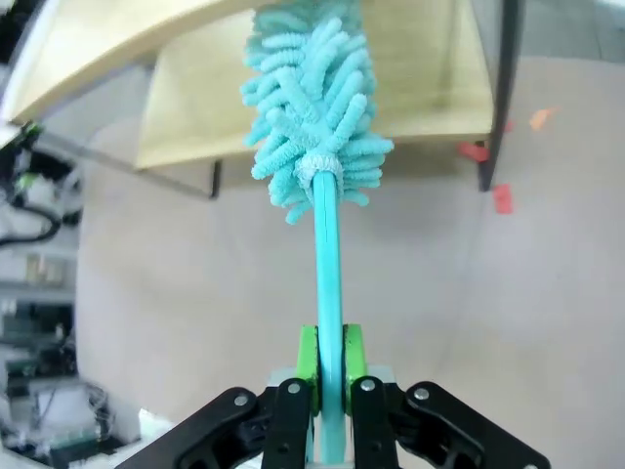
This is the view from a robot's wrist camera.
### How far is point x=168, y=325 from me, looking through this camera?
About 55.5 cm

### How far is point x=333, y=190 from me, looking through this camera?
About 14.0 cm

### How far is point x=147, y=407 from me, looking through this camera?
About 56.0 cm

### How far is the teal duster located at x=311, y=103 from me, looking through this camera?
About 14.4 cm

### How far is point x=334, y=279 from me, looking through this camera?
About 13.3 cm

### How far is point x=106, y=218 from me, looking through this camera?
About 65.2 cm

